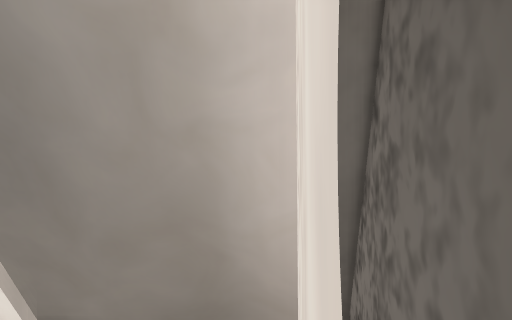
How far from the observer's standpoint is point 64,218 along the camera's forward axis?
4.775 ft

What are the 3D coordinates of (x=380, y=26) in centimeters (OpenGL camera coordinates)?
(23.1, 24.8, -74.1)

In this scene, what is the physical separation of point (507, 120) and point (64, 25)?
41.80 inches

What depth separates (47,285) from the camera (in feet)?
5.567

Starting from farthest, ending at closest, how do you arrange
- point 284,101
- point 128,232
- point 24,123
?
point 128,232 → point 24,123 → point 284,101

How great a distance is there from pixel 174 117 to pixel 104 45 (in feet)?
0.880

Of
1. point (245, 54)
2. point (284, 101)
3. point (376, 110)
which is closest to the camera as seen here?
point (376, 110)

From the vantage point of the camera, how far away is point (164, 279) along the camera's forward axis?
63.51 inches

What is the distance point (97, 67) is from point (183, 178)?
42.6 centimetres

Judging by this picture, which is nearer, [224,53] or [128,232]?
[224,53]

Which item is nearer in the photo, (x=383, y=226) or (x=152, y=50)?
(x=383, y=226)

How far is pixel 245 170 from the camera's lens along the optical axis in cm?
126.8

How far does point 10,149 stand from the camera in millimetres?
1292

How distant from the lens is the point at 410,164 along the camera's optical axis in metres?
0.567

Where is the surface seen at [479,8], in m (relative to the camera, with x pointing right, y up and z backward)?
(0.197, 0.133, -0.351)

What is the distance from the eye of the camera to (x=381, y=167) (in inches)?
29.88

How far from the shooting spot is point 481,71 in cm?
34.8

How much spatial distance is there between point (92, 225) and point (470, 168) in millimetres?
1375

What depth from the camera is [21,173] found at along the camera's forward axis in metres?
1.347

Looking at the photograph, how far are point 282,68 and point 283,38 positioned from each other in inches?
3.17

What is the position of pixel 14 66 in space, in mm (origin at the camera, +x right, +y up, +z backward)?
(-679, 263, -1121)

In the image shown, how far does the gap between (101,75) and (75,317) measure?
1.250 m
